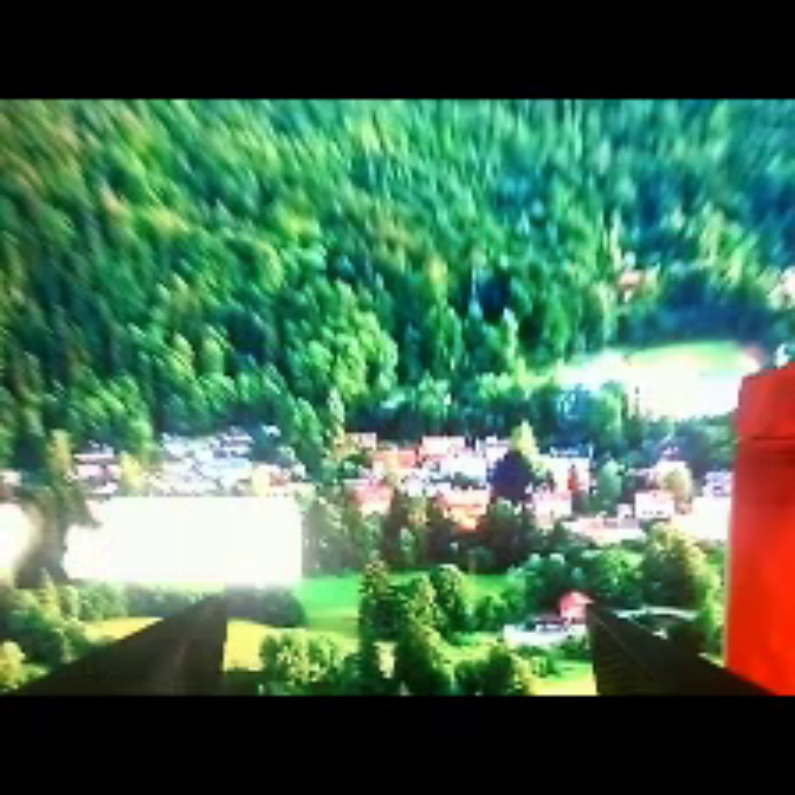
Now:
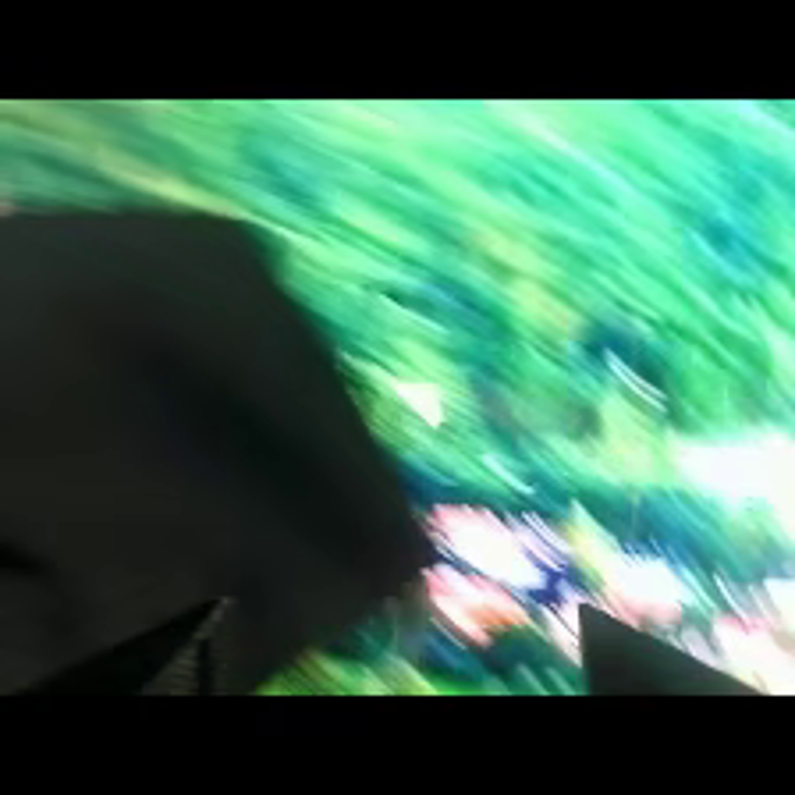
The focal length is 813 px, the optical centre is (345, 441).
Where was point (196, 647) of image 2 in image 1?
on the gripper
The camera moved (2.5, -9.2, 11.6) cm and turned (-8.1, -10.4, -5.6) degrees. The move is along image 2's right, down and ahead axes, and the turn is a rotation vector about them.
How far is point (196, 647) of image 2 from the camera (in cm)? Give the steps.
In image 1: it moves with the camera, so can't triangulate
Depth by eye: about 13.8 cm
